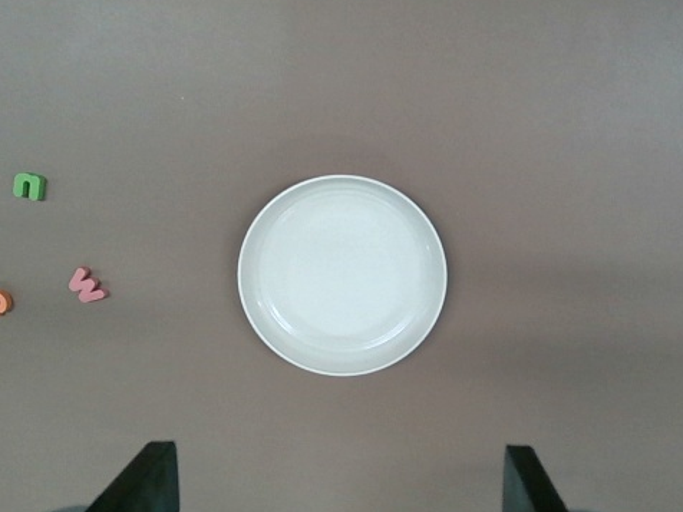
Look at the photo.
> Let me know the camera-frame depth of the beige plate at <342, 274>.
Around 54.8 cm
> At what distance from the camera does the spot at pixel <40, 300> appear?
Around 57.4 cm
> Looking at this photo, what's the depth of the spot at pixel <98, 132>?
Around 53.3 cm
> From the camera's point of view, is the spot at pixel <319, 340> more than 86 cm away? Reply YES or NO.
NO
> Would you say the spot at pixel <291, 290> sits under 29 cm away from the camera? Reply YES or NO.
NO
